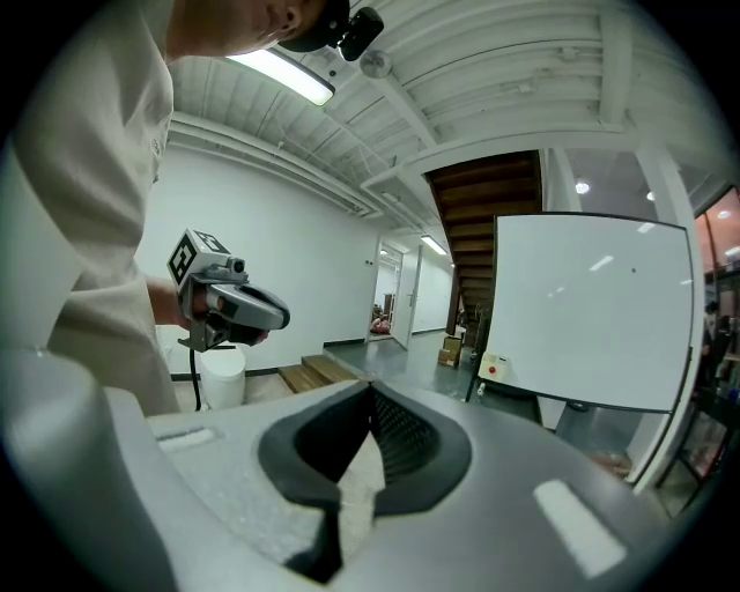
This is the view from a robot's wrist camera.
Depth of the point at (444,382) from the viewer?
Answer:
187.6 centimeters.
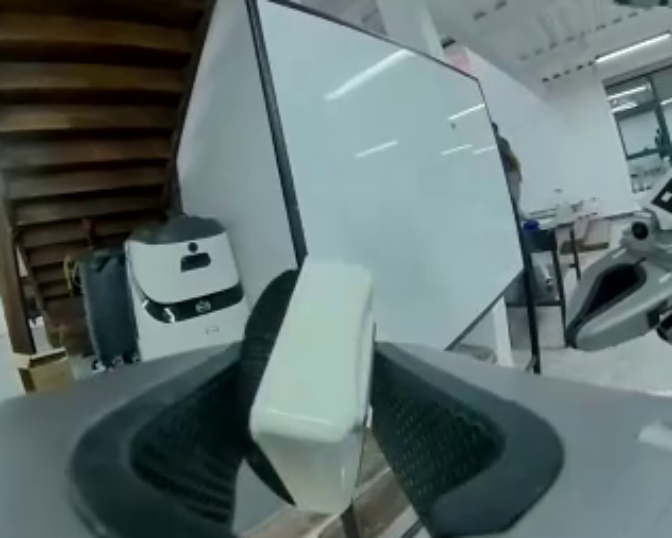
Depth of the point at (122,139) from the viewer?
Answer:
184.7 centimeters.
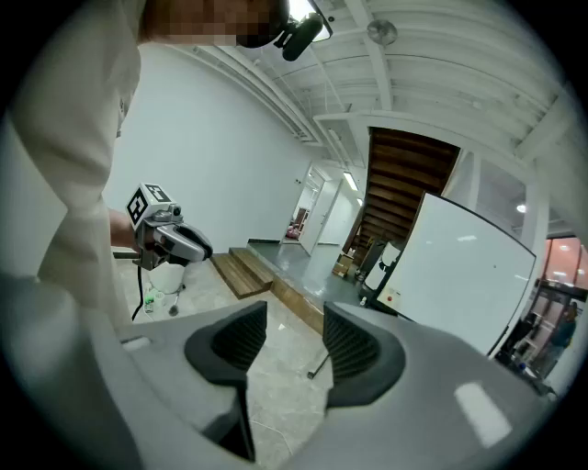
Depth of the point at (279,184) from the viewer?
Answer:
260.5 centimeters.
